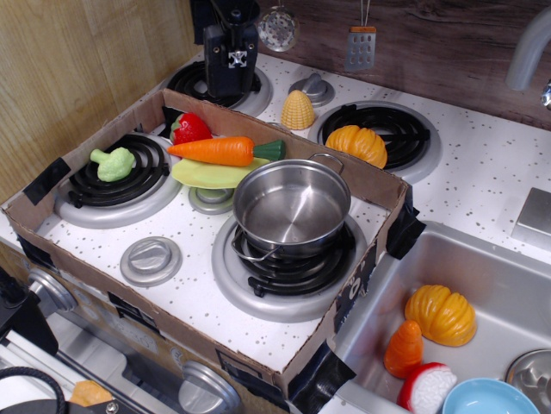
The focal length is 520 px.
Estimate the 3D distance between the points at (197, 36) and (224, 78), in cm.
5.7
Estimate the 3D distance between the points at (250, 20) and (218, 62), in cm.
3.3
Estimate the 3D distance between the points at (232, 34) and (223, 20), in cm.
1.1
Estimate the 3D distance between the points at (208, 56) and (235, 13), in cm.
3.0
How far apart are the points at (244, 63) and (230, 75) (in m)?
0.032
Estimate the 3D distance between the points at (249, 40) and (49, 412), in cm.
22.4
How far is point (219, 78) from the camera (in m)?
0.321
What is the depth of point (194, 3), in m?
0.338
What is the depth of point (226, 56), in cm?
29.6
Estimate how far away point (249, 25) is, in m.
0.276
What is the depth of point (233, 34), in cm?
27.3
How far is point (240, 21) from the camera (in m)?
0.277
